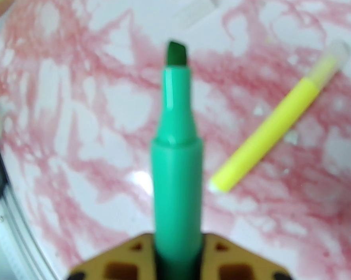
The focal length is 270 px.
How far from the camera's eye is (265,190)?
0.551ft

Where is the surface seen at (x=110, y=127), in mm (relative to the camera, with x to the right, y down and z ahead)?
(-59, -11, 238)

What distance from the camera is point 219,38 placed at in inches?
7.69

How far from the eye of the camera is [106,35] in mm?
257

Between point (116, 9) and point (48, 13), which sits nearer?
point (116, 9)

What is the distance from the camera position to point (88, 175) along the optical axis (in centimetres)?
24.6

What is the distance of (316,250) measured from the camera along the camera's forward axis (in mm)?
145

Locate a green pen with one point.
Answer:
(176, 173)

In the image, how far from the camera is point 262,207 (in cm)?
16.8

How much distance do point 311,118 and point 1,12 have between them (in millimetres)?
701

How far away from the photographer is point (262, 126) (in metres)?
0.16

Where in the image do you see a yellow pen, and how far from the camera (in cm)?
[273,125], 15.8 cm

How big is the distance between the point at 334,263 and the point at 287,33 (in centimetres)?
16.7

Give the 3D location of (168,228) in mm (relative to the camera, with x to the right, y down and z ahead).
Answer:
(-2, 25, 71)

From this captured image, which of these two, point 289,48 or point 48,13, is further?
point 48,13

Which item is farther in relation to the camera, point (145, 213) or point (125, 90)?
point (125, 90)

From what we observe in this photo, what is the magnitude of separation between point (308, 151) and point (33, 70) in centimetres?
35.3

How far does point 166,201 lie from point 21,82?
36.8cm

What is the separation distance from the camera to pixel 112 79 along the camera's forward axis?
9.62 inches
